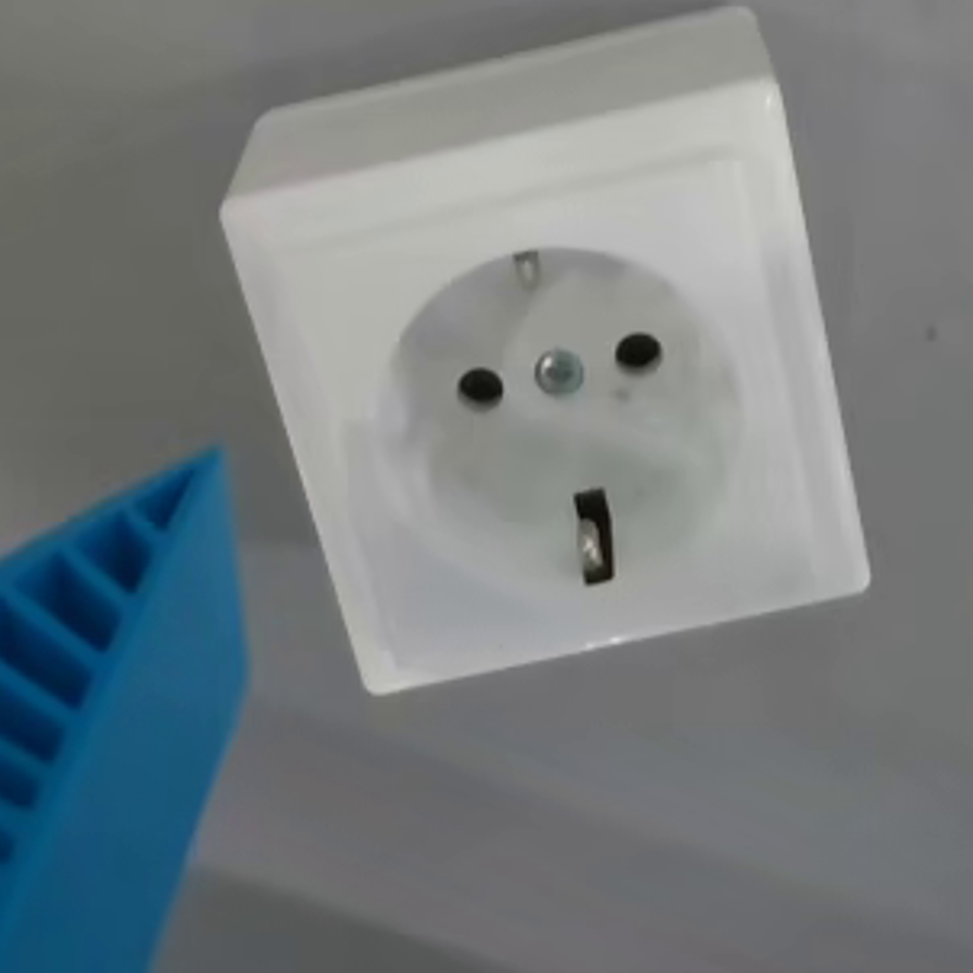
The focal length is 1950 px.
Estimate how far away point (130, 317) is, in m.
0.25
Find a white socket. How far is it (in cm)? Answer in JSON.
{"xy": [565, 227], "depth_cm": 20.1}
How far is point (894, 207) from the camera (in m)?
0.25
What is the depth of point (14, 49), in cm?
24.0
